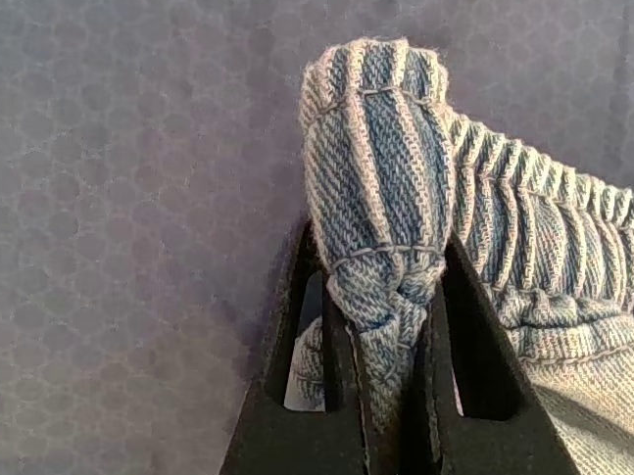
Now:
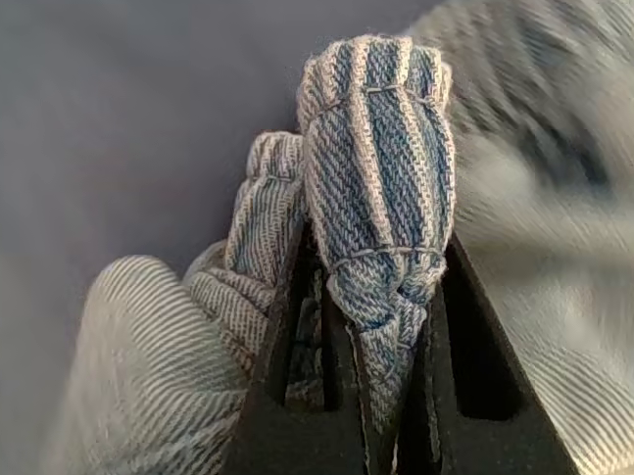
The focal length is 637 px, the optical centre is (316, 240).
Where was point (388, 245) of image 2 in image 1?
moved
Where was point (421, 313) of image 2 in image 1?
on the gripper
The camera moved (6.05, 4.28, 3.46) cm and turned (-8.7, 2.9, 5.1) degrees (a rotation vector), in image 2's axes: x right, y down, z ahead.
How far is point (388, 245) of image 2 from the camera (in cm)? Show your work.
In image 1: it moved, so can't triangulate
Estimated depth ≈ 9.3 cm
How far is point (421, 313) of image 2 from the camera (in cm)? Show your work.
In image 1: it moves with the camera, so can't triangulate
Estimated depth ≈ 9.3 cm
